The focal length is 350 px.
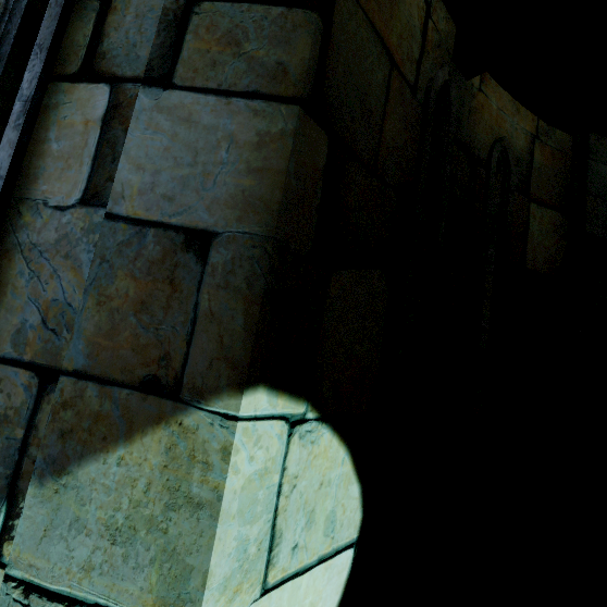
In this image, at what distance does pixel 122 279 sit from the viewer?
4.21 feet

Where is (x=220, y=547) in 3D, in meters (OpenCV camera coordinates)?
(-0.26, 0.77, 1.12)

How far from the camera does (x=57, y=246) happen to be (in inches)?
53.0

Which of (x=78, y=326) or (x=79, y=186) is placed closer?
(x=78, y=326)

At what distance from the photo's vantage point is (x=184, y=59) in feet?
4.61

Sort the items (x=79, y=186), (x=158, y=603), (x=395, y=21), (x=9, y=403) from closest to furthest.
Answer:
1. (x=158, y=603)
2. (x=9, y=403)
3. (x=79, y=186)
4. (x=395, y=21)

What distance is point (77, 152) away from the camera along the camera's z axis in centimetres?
140

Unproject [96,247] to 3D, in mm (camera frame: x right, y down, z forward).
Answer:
(-774, -211, 1317)

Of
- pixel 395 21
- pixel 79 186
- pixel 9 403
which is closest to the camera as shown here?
pixel 9 403

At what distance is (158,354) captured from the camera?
1.22 metres

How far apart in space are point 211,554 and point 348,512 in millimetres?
806

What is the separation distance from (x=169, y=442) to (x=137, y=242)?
0.72m

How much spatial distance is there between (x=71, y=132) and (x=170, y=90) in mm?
441

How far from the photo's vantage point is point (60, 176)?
1.40 m

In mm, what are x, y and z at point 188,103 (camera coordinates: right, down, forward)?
(-453, -789, 1368)

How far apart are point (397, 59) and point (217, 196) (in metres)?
1.42

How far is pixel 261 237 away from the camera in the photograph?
1.24m

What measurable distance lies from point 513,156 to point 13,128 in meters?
3.32

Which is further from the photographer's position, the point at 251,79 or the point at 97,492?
the point at 251,79

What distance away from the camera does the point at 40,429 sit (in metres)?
1.23

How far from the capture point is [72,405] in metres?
1.23

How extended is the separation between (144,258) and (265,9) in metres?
1.12

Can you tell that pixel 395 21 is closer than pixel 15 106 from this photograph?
No
